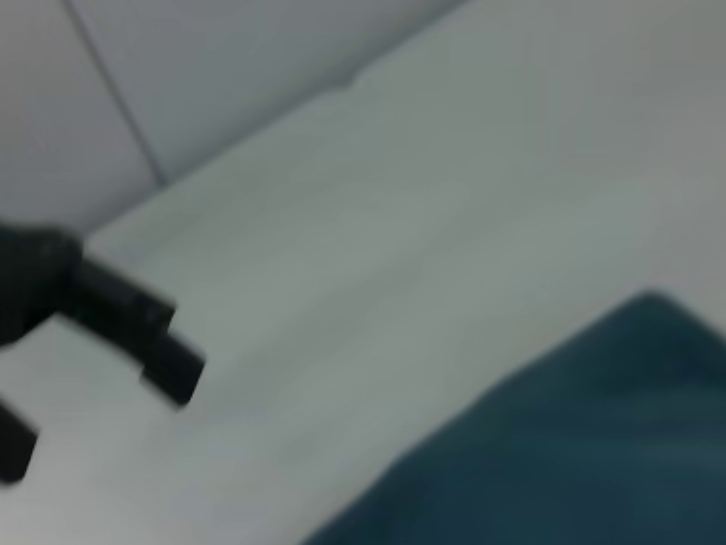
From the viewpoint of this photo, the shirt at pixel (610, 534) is 413 mm away.
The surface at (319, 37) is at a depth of 914 mm.
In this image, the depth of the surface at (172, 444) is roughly 573 mm.
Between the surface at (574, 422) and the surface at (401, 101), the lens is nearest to the surface at (574, 422).
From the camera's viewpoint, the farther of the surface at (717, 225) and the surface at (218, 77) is the surface at (218, 77).
